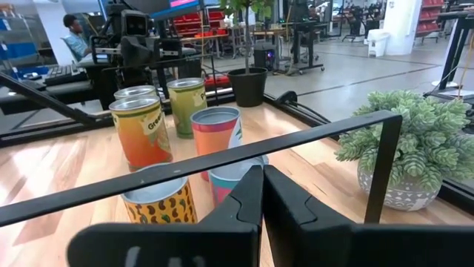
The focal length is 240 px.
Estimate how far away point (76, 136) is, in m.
0.596
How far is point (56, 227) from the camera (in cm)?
29.0
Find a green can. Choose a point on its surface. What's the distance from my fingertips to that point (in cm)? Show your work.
Where the fingertips would meet: at (264, 174), depth ≈ 10.9 cm
Green can: at (187, 89), depth ≈ 41.6 cm
Ahead = object depth - fingertip depth = 41.6 - 10.9 = 30.7 cm
Right of the fingertips ≈ -10.8 cm
Down from the fingertips ≈ -9.7 cm
Distance = √(ahead² + right² + down²) = √(30.7² + (-10.8)² + (-9.7)²) = 34.0 cm
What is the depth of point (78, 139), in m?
0.570
